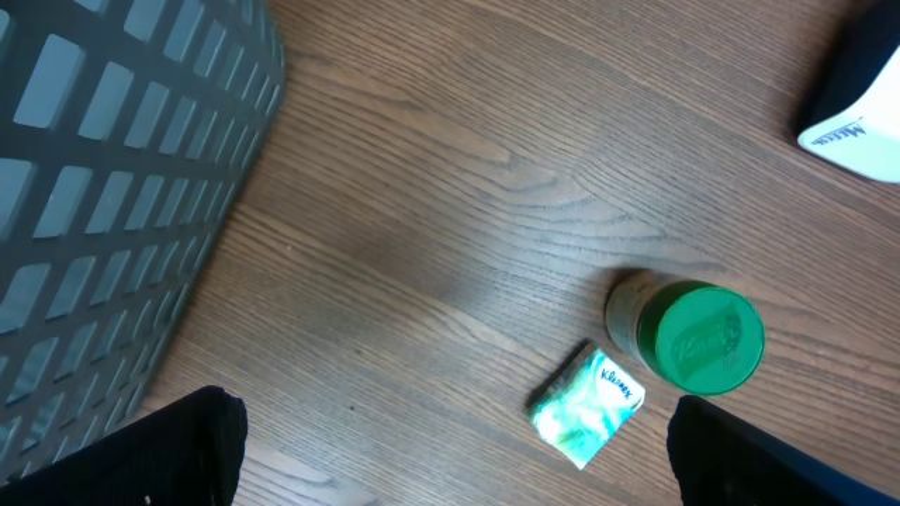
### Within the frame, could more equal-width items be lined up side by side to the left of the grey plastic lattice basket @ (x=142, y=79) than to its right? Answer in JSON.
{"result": "no"}

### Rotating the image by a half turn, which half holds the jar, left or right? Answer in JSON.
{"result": "left"}

